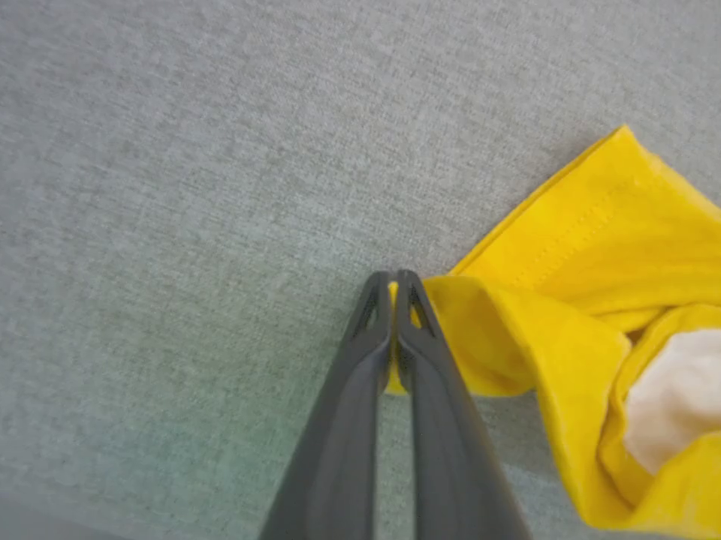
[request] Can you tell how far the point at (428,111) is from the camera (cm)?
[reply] It's 10.7 centimeters away.
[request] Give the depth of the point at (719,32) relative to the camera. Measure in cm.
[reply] I'd estimate 12.8 centimeters.
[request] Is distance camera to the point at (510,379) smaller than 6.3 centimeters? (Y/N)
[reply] N
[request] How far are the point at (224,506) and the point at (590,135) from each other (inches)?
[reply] About 6.1 inches.
